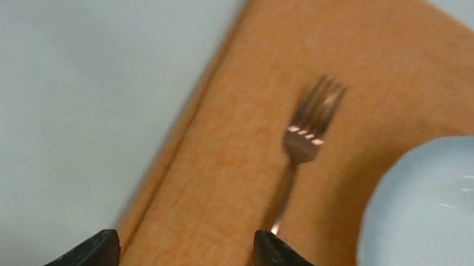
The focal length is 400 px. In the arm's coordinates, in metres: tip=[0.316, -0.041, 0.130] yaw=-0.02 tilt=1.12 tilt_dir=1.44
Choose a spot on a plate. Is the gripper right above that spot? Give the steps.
Plate: pixel (446, 242)
Going straight down, the gripper lands at: (163, 256)
Offset right in the picture ~ 0.203 m
Offset up in the picture ~ 0.011 m
Picture right, in the arm's axes = (cos(yaw), sin(yaw)) = (cos(-0.02), sin(-0.02)) = (1.000, -0.020)
Picture up, in the arm's axes = (-sin(yaw), cos(yaw)) = (0.020, 1.000)
Move = offset right * picture right + offset up * picture up = 0.203 * (1.000, -0.020) + 0.011 * (0.020, 1.000) = (0.203, 0.007) m
Goal = tip + move = (0.316, -0.041) + (0.203, 0.007) = (0.519, -0.034) m
Distance to move = sqrt(0.203**2 + 0.007**2) = 0.203 m
Lined up (within 0.02 m)? 0.203 >= 0.02, so no
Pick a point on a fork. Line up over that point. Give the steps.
Fork: pixel (311, 119)
Going straight down, the gripper lands at: (163, 256)
Offset right in the picture ~ 0.102 m
Offset up in the picture ~ 0.095 m
Picture right, in the arm's axes = (cos(yaw), sin(yaw)) = (cos(-0.02), sin(-0.02)) = (1.000, -0.020)
Picture up, in the arm's axes = (-sin(yaw), cos(yaw)) = (0.020, 1.000)
Move = offset right * picture right + offset up * picture up = 0.102 * (1.000, -0.020) + 0.095 * (0.020, 1.000) = (0.104, 0.093) m
Goal = tip + move = (0.316, -0.041) + (0.104, 0.093) = (0.420, 0.052) m
Distance to move = sqrt(0.104**2 + 0.093**2) = 0.140 m
Lined up already (within 0.02 m)? 0.140 >= 0.02, so no
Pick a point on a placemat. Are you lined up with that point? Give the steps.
Placemat: pixel (426, 79)
Going straight down, the gripper lands at: (163, 256)
Offset right in the picture ~ 0.200 m
Offset up in the picture ~ 0.136 m
Picture right, in the arm's axes = (cos(yaw), sin(yaw)) = (cos(-0.02), sin(-0.02)) = (1.000, -0.020)
Picture up, in the arm's axes = (-sin(yaw), cos(yaw)) = (0.020, 1.000)
Move = offset right * picture right + offset up * picture up = 0.200 * (1.000, -0.020) + 0.136 * (0.020, 1.000) = (0.203, 0.132) m
Goal = tip + move = (0.316, -0.041) + (0.203, 0.132) = (0.519, 0.091) m
Distance to move = sqrt(0.203**2 + 0.132**2) = 0.242 m
Lined up (within 0.02 m)? 0.242 >= 0.02, so no
